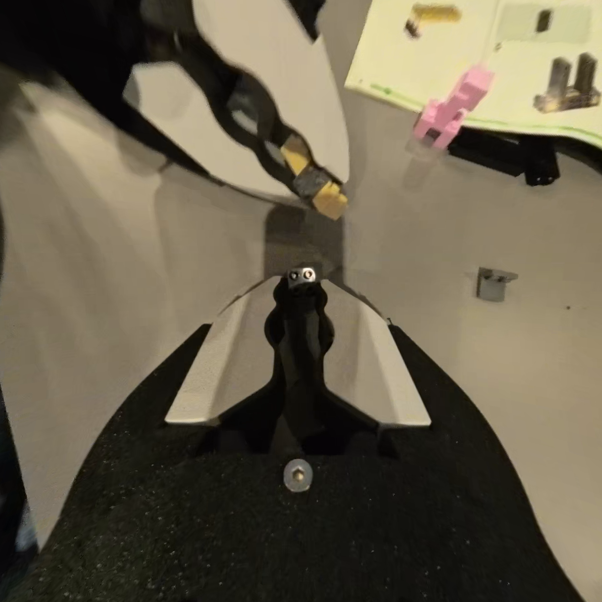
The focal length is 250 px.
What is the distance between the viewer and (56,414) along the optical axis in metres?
0.133

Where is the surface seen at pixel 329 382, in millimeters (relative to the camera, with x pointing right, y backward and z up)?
(8, -73, -23)

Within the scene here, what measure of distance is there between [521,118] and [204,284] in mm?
226

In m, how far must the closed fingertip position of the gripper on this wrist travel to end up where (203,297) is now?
0.057

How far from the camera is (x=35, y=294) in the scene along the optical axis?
14.0 centimetres

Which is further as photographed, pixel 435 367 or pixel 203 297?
pixel 203 297

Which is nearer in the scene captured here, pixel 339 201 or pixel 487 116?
pixel 339 201

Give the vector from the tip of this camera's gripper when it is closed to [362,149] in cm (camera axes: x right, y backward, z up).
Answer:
(4.0, -2.1, 8.9)

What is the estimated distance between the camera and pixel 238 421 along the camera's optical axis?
6.5 centimetres

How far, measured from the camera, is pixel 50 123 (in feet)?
0.500

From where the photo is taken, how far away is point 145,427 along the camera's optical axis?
0.061 meters

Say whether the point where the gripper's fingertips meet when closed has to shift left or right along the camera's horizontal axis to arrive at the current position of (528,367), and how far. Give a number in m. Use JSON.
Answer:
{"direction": "right", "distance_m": 0.138}

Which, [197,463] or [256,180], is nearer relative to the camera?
[197,463]

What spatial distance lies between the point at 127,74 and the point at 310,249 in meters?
0.107

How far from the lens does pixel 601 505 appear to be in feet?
0.482

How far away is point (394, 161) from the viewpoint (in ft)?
0.540

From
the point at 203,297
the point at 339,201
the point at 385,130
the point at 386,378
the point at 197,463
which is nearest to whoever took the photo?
the point at 197,463

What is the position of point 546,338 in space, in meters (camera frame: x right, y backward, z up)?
(0.153, -0.157, -0.023)

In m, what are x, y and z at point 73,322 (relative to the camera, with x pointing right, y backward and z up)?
(-0.126, -0.140, -0.012)

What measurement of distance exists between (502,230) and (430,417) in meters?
0.158

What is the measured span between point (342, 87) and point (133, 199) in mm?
153

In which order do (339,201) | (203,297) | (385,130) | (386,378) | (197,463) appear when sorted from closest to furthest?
1. (197,463)
2. (386,378)
3. (339,201)
4. (203,297)
5. (385,130)

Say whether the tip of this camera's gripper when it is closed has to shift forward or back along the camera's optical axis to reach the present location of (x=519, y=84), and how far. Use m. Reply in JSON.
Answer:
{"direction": "forward", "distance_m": 0.024}

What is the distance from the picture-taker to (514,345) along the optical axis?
15.5 cm

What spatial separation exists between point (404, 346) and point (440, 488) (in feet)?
0.143

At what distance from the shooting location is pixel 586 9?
0.170 m

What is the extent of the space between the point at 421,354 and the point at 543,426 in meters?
0.138
